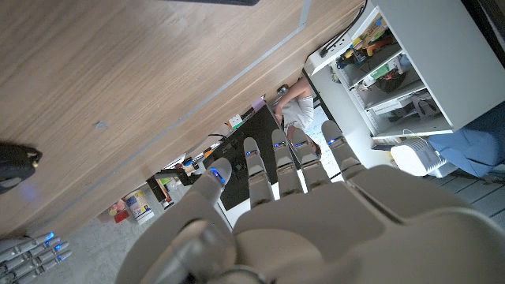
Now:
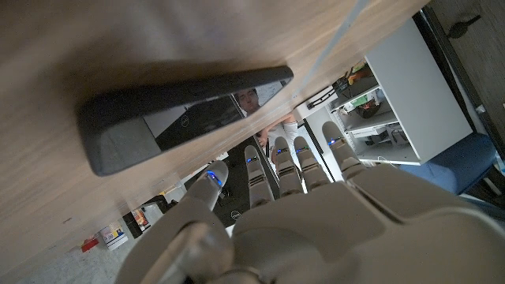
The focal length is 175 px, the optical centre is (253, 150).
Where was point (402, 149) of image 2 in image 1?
[430, 120]
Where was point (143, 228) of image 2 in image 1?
[167, 204]
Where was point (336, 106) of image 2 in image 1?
[354, 83]
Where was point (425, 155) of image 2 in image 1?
[459, 121]
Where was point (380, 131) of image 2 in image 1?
[405, 103]
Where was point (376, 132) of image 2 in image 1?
[401, 104]
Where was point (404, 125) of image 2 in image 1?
[433, 90]
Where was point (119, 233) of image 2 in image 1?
[146, 208]
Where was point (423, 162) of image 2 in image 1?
[456, 130]
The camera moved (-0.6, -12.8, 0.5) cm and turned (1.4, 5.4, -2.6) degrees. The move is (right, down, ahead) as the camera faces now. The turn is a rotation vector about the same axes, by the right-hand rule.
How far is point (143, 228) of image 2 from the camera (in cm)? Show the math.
In image 1: (167, 204)
Lens distortion: small, but non-square pixels can throw off triangulation
Estimated depth ≈ 117.2 cm
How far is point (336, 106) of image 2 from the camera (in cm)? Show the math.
In image 1: (354, 83)
Lens distortion: small, but non-square pixels can throw off triangulation
Estimated depth ≈ 212.2 cm
